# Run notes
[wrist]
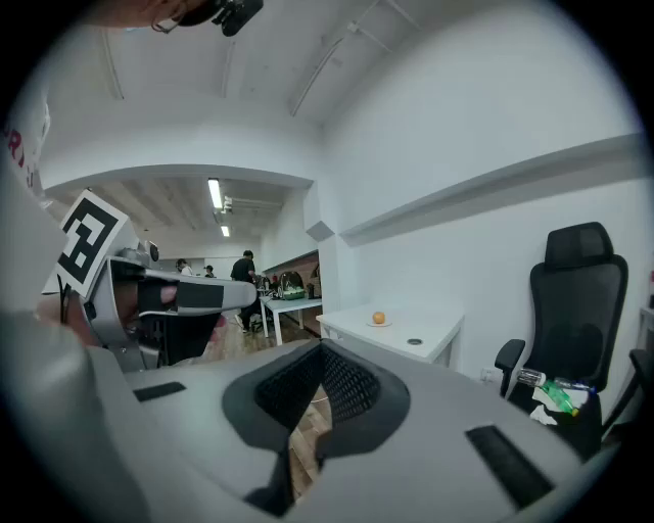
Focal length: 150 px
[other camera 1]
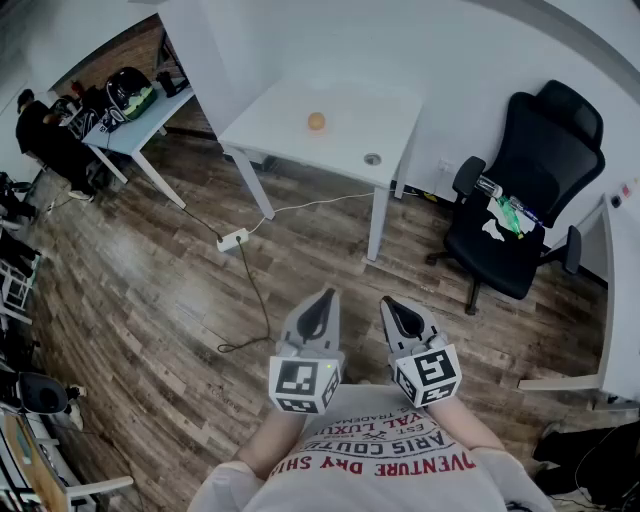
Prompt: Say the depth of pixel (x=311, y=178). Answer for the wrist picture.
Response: 5.3 feet

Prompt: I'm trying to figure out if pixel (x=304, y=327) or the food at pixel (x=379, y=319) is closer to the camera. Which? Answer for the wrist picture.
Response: the food at pixel (x=379, y=319)

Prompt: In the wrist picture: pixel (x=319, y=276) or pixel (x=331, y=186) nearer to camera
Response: pixel (x=331, y=186)

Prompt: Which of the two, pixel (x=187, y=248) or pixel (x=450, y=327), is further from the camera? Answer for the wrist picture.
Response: pixel (x=187, y=248)

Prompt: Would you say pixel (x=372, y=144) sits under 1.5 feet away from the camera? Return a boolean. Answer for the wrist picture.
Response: false

